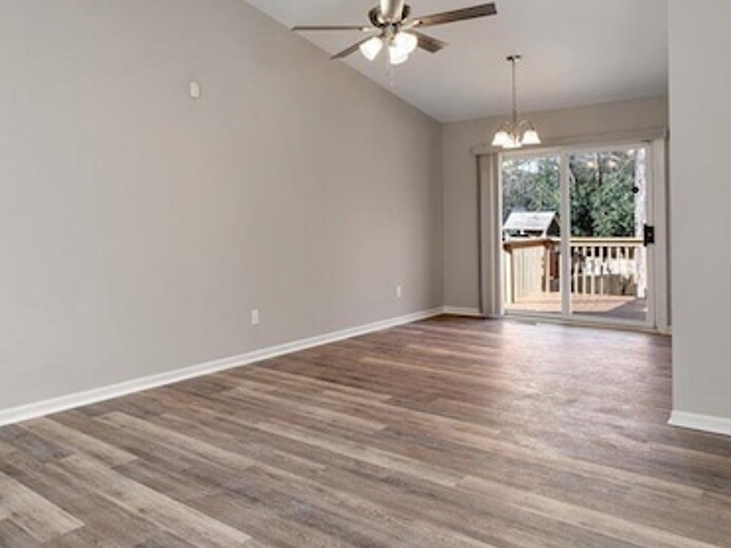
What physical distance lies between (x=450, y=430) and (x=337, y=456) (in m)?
0.75

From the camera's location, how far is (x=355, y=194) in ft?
20.7

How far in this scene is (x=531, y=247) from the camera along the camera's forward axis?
8025 millimetres

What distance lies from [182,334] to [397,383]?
1.62 meters

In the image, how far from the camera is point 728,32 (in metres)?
3.57

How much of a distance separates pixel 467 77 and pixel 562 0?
5.50 feet

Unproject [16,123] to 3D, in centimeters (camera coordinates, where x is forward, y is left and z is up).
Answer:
(338, 210, 90)

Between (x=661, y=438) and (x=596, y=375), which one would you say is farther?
(x=596, y=375)

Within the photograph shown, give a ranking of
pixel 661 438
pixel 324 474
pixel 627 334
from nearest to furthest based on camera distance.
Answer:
pixel 324 474
pixel 661 438
pixel 627 334

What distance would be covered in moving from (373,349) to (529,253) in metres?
3.19

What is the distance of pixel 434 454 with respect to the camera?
3.28 meters

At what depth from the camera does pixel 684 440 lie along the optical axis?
11.8ft

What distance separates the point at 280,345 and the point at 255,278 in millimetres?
686

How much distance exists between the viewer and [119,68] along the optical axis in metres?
3.94

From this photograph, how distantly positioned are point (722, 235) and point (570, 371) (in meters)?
1.74

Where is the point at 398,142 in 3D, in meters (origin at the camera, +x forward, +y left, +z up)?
(7.05, -0.35, 1.49)

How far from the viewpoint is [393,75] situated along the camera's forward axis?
6483mm

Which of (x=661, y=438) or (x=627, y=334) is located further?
(x=627, y=334)

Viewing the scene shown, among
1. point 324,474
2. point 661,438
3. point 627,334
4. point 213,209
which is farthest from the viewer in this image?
point 627,334

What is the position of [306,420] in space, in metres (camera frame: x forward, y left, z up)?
(3.72, 0.37, -0.86)

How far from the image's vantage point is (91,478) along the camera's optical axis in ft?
9.20

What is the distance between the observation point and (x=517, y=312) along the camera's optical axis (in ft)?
25.6

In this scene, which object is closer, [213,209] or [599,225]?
[213,209]
